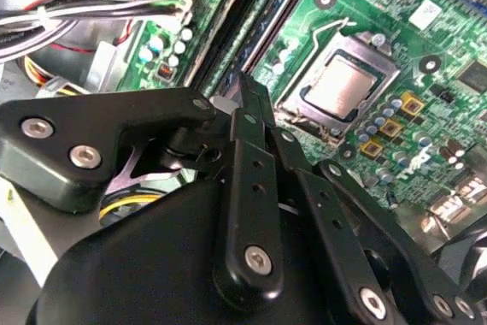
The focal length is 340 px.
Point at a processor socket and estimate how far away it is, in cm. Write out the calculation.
Location: (343, 80)
Endpoints: (301, 127), (371, 46)
Size in pixels = sqrt((371 - 301)^2 + (127 - 46)^2) = 107 px
True size ≈ 6.4 cm
Depth = focal length * true size / size in pixels = 340 * 6.4 / 107 = 20.3 cm
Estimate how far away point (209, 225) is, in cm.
7.7
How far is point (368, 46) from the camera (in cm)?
18.9
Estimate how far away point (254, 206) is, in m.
0.078
